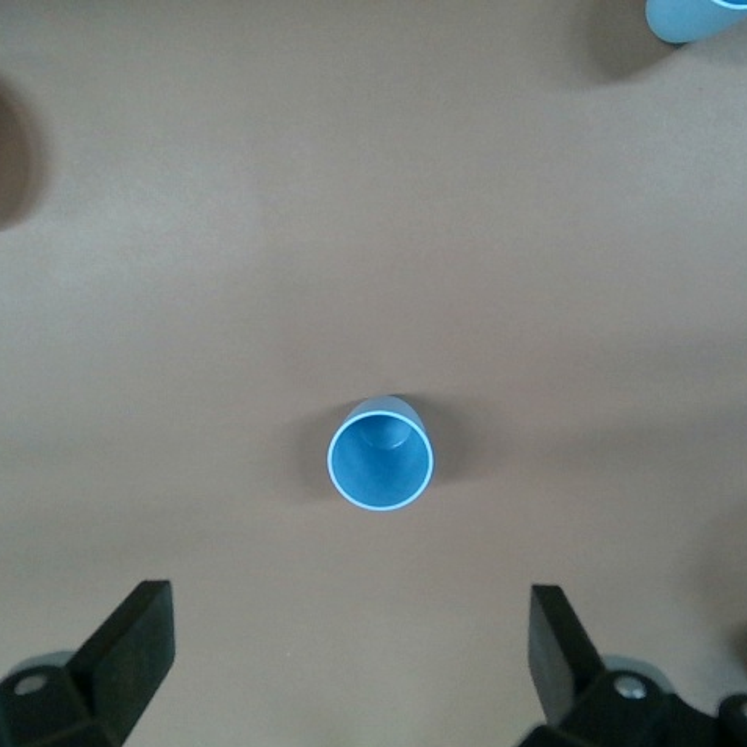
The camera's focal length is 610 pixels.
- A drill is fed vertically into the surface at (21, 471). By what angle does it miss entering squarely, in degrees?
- 0°
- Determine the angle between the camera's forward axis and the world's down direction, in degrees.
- 12°
